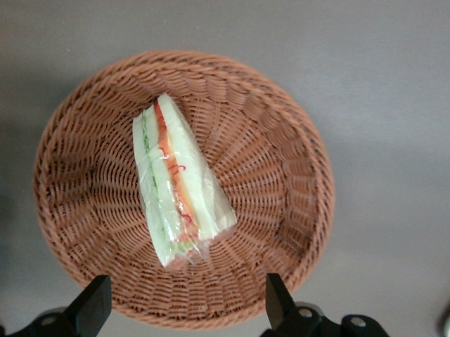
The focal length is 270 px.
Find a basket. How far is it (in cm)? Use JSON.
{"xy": [261, 144], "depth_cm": 29.1}
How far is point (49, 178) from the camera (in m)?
0.264
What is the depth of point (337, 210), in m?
0.325
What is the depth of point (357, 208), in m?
0.324
